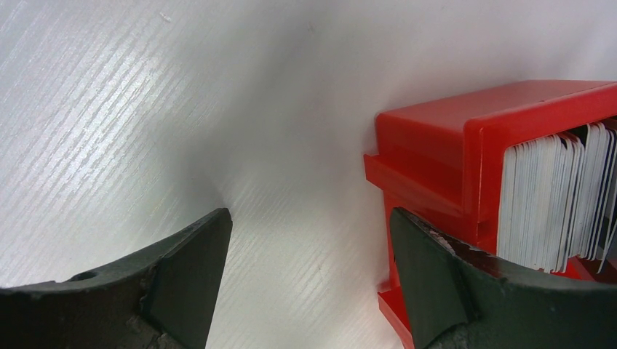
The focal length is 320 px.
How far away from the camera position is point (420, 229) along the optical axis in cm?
11.1

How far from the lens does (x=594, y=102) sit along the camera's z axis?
0.099 meters

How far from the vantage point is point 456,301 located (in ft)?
0.264

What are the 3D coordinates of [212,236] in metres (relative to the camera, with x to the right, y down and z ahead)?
(-0.039, 0.023, 0.120)

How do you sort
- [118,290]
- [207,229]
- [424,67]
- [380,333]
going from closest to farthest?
[118,290] → [207,229] → [424,67] → [380,333]

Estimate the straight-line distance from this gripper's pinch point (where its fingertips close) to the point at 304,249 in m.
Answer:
0.030

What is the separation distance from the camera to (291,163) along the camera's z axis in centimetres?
15.4

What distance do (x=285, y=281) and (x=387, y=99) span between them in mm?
111

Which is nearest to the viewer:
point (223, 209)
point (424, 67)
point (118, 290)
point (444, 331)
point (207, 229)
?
point (118, 290)

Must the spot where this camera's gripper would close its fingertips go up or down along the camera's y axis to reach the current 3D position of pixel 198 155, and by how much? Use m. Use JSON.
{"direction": "up", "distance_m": 0.027}

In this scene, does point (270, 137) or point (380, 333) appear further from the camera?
point (380, 333)

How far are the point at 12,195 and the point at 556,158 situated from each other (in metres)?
0.200

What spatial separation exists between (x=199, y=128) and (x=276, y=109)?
3.5cm

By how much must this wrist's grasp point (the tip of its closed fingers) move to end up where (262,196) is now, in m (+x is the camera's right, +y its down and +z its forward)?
(-0.023, -0.008, 0.005)

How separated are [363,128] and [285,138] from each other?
0.041 m

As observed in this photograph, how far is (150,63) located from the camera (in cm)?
12.4

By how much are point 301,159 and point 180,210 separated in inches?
2.42

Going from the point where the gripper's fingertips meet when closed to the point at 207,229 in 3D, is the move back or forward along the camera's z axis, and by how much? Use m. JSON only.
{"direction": "back", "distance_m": 0.034}

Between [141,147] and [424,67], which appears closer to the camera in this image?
[141,147]

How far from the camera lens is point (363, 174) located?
16.8cm

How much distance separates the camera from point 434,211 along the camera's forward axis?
0.116 metres

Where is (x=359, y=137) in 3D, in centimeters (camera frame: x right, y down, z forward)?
(2.3, -2.0, 16.1)

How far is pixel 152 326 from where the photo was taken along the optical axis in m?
0.076

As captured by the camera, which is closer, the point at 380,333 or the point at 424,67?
the point at 424,67

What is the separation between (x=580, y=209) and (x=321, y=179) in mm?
105

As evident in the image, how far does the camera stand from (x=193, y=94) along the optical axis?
132mm

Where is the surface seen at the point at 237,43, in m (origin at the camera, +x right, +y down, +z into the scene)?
(-0.032, -0.055, 0.131)
